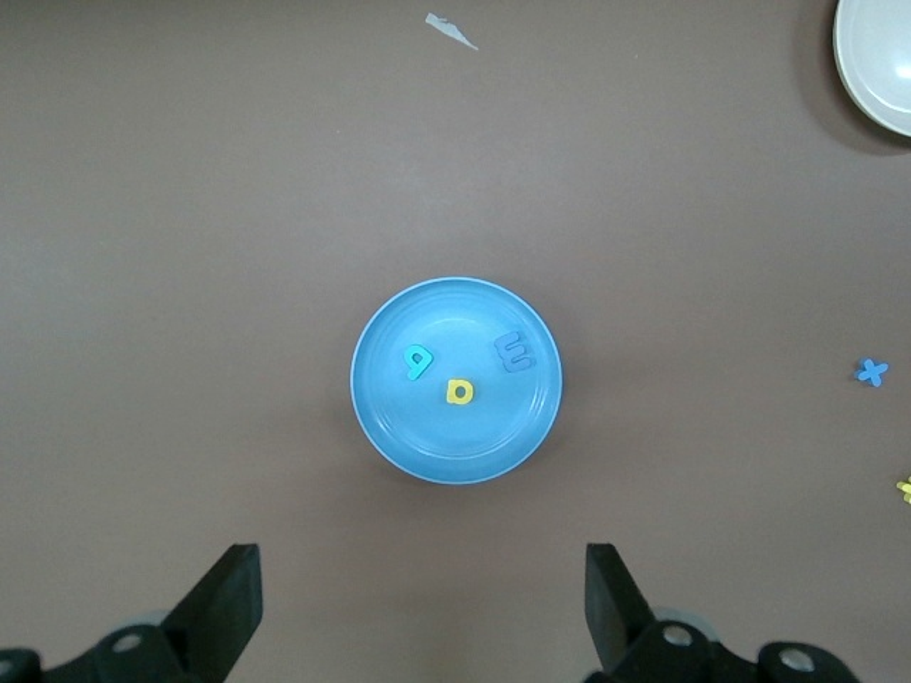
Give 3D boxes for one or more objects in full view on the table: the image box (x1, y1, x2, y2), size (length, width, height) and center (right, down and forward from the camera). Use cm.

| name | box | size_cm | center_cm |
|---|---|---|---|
| blue plate | [350, 277, 562, 484] | [19.3, 19.1, 2.3] | [0.1, 3.8, 52.7] |

